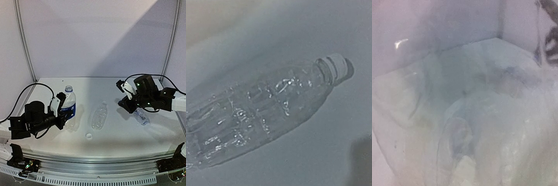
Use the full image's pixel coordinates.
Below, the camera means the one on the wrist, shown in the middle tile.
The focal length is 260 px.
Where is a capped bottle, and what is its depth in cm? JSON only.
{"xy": [250, 114], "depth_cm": 26.3}
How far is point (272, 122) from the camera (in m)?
0.27
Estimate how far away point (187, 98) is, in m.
0.29
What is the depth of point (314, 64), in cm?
31.0
